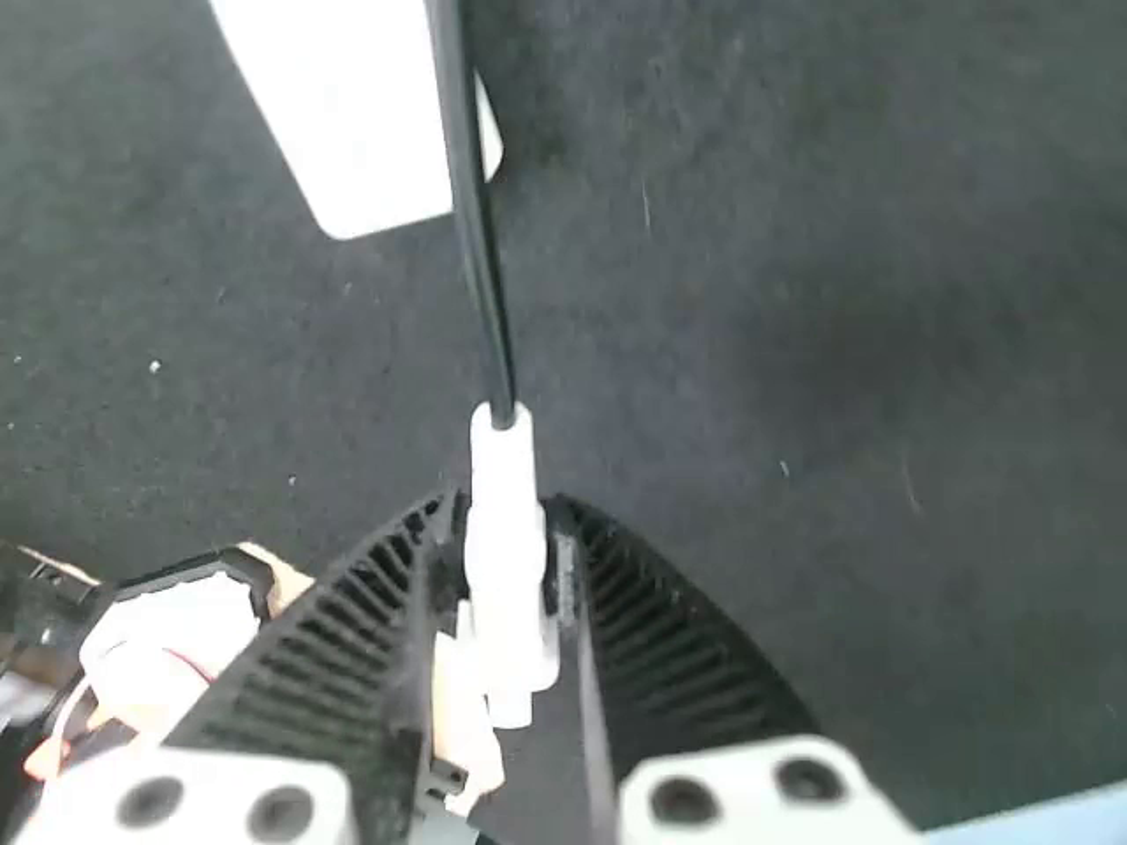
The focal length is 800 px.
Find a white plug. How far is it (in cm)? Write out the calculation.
Position in the image: (506, 541)
Edge pixels: (465, 570), (547, 561)
Size in the image = sqrt((547 - 465)^2 + (570 - 561)^2) = 82 px
Physical size: about 1.3 cm
Distance = focal length * physical size / size in the image = 800 * 1.3 / 82 = 12.7 cm
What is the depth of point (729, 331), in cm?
15.8
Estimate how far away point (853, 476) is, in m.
0.173
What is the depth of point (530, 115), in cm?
13.9
